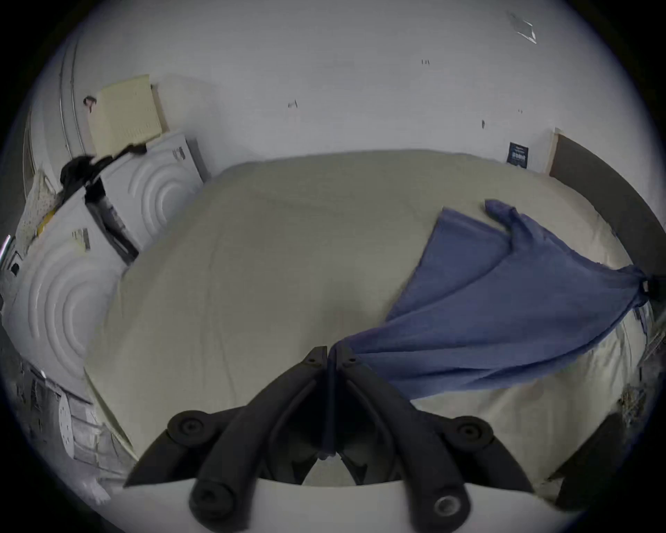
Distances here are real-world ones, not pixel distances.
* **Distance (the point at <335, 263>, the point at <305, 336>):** 0.122 m
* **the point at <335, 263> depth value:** 0.303 m
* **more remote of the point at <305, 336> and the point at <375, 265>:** The point at <375, 265>
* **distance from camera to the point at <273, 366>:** 0.204 m
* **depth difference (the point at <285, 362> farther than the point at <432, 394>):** 0.053 m
